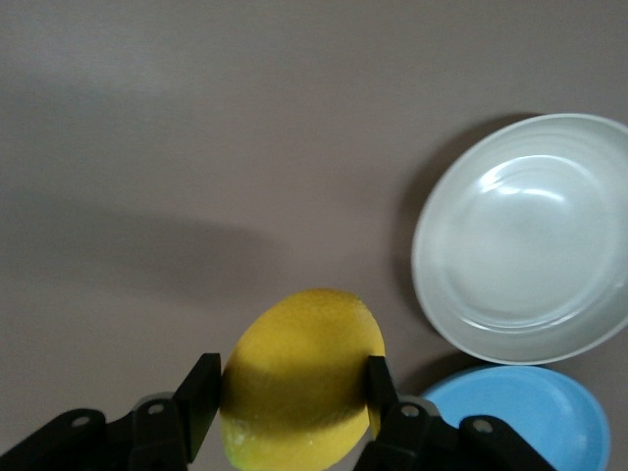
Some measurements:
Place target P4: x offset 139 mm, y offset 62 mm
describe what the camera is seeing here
A black gripper has its fingers around a yellow lemon on a plain grey-brown surface, with a white dish and a blue dish on the right.
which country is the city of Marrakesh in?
Marrakesh is in Morocco.
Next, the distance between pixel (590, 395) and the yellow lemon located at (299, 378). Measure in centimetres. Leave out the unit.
33.7
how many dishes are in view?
There are two dishes.
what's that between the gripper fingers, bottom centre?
A yellow lemon
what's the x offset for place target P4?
The x offset for P4 is 139 mm.
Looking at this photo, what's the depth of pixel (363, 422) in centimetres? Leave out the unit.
14.8
